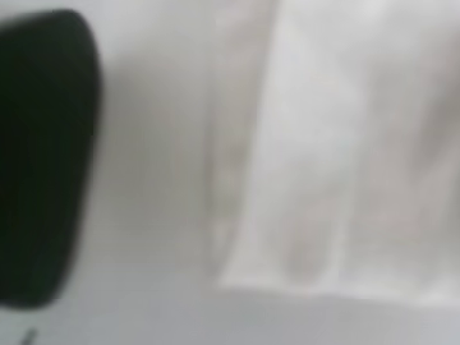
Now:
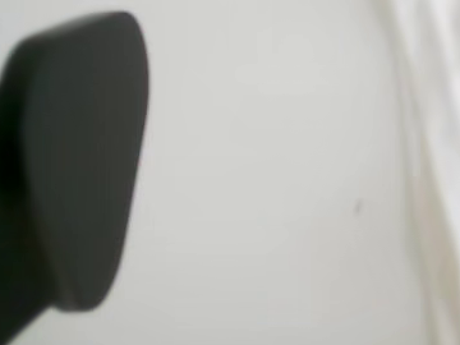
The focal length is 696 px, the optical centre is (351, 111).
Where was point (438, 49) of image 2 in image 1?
[246, 24]
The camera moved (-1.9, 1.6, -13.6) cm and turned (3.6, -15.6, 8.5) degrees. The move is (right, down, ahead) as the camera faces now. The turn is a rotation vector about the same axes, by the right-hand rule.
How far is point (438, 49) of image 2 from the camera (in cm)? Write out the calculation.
In image 1: (246, 24)
Lens distortion: small
Without the rotation = (246, 24) rotated by (-3.6, 15.6, -8.5) degrees = (428, 71)
Disparity in y = 71 - 49 = 22 px
Pixels from centre = 71 - 111 = -40 px
Depth = (focal length * move down - pixels from centre * move ahead) / disparity = (696 * 1.6 - (-40) * (-13.6)) / 22 = (1113.6 - 544) / 22 = 569.6 / 22 = 25.9 cm
